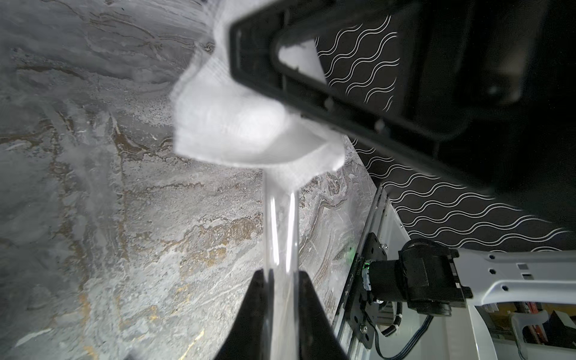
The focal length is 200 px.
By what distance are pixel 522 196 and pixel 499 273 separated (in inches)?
11.90

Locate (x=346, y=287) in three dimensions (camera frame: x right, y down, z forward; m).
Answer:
(0.109, 0.190, 0.349)

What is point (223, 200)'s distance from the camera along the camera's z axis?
245 millimetres

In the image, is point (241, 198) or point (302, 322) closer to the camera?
point (302, 322)

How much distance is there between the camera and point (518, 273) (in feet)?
0.811

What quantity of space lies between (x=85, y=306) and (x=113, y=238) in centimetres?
4.5

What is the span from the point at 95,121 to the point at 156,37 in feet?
0.444

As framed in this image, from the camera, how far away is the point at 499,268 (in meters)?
0.258

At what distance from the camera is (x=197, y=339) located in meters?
0.183

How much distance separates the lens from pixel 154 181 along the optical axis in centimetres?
20.2

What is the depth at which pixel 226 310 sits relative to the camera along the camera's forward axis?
0.682ft

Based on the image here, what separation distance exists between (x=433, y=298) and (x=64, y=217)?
0.430 meters

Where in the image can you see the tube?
(280,224)

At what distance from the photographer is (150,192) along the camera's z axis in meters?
0.196

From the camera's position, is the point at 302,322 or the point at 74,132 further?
the point at 74,132

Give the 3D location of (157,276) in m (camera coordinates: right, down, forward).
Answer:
(-0.112, 0.088, 0.179)

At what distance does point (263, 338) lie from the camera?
0.233ft

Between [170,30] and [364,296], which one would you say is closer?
[170,30]
